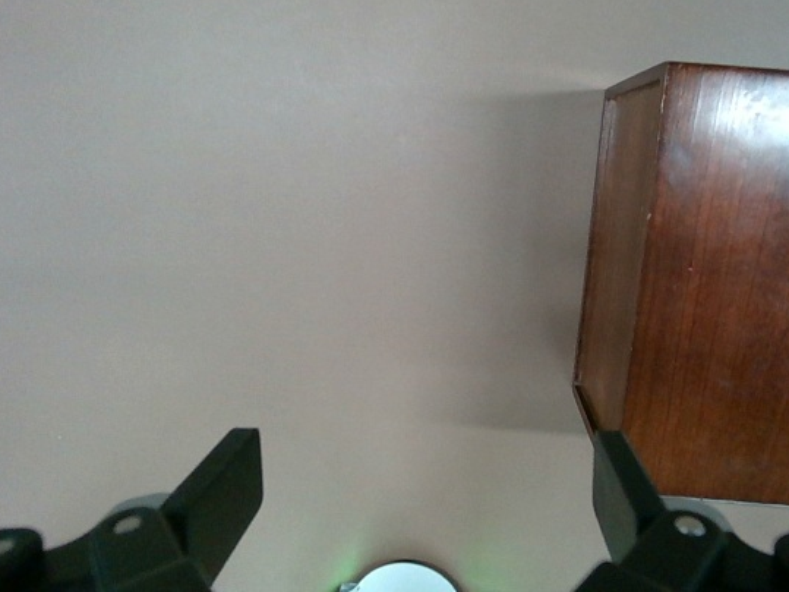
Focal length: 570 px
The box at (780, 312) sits 37.3 centimetres from the gripper's fingertips.
